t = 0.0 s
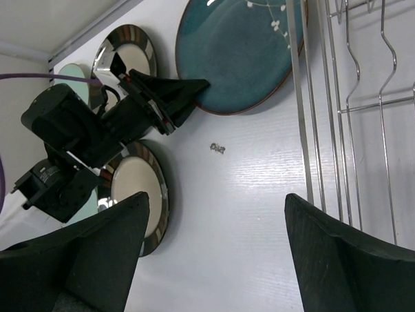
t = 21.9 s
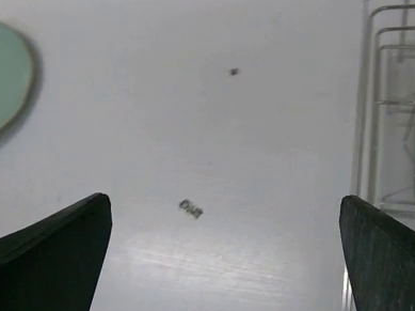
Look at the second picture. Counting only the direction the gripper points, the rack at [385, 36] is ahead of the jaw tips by 31.0 cm.
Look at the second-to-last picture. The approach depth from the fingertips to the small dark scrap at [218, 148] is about 20.6 cm.
